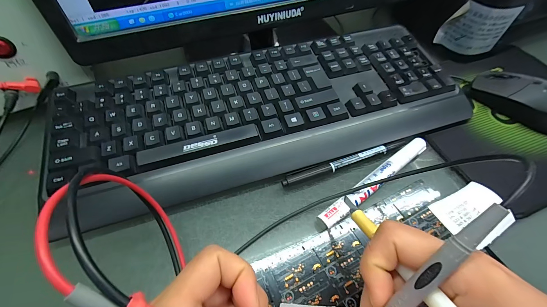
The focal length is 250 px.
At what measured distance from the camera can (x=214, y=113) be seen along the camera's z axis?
256 mm

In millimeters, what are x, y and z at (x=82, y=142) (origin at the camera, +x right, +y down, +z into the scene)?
(-179, -10, 236)

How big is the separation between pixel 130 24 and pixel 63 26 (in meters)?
0.058

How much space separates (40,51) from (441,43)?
1.612 feet

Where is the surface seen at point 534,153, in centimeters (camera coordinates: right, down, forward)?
(27.8, 0.0, 26.9)

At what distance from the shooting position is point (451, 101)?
0.942 ft

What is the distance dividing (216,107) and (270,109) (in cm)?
5.6

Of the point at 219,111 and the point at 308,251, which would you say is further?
the point at 219,111

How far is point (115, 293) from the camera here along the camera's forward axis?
0.100 meters

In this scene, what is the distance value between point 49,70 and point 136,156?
6.21 inches

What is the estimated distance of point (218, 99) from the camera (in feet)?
0.868

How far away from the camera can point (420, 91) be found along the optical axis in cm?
28.0

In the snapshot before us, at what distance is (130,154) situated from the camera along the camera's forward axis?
232 millimetres

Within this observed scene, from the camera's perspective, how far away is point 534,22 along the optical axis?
43.6cm

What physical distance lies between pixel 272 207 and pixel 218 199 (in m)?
0.053

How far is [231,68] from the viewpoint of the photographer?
286 mm

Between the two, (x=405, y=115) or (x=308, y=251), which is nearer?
(x=308, y=251)

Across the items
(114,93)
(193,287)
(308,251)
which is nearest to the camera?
(193,287)

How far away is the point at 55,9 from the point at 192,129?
158 millimetres

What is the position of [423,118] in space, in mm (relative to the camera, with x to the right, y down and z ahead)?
(167, -38, 280)

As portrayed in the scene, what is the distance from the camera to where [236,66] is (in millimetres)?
287

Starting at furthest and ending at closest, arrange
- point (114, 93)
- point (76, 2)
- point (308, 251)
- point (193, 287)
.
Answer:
point (114, 93) → point (76, 2) → point (308, 251) → point (193, 287)

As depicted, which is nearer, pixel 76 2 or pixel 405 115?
pixel 76 2
